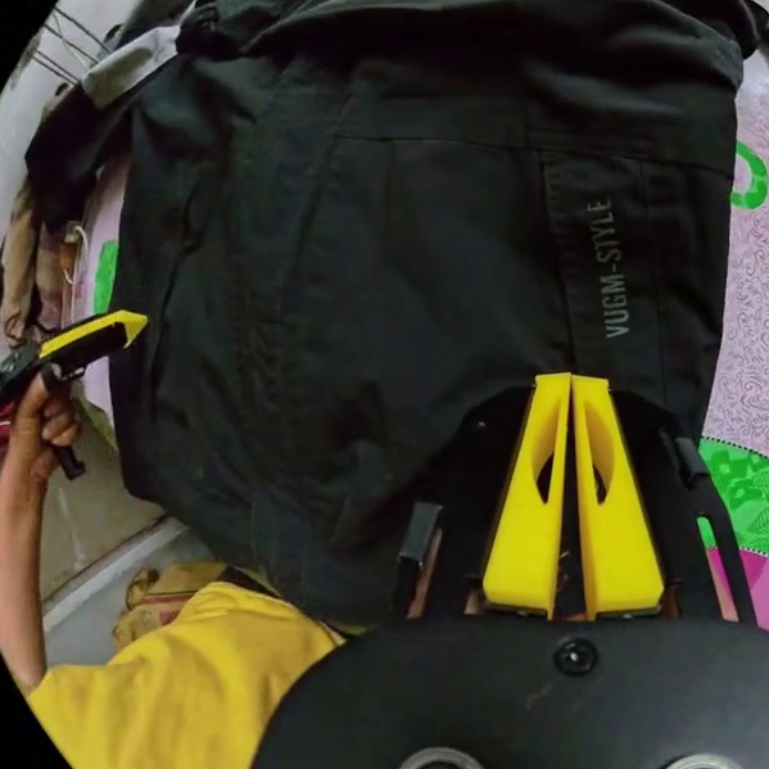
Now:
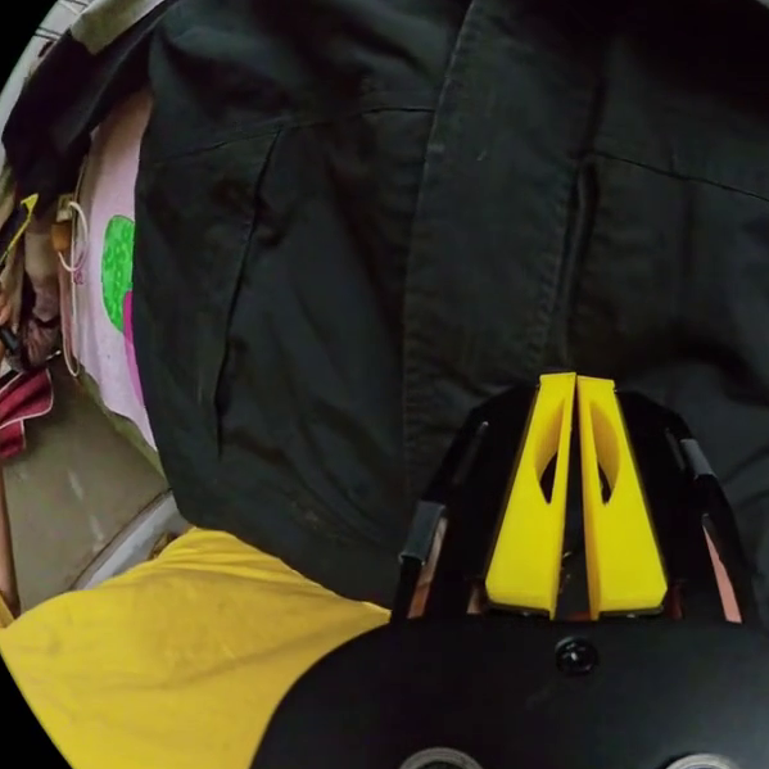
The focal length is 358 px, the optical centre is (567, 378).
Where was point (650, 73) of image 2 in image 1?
[374, 89]
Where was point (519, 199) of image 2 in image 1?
[293, 192]
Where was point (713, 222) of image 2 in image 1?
[404, 172]
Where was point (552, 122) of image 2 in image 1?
[315, 139]
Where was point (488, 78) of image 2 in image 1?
[288, 122]
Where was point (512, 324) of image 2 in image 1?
[288, 277]
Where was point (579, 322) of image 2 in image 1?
[325, 269]
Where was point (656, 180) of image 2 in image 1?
[368, 156]
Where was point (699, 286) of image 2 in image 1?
[395, 222]
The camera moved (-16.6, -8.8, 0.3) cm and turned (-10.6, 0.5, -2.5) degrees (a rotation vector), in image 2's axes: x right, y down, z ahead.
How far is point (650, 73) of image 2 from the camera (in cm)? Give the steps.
Same point in image 1: (374, 89)
Lens distortion: too large to triangulate
Depth ≈ 13.5 cm
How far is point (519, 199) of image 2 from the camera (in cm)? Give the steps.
Same point in image 1: (293, 192)
Lens distortion: too large to triangulate
Depth ≈ 15.7 cm
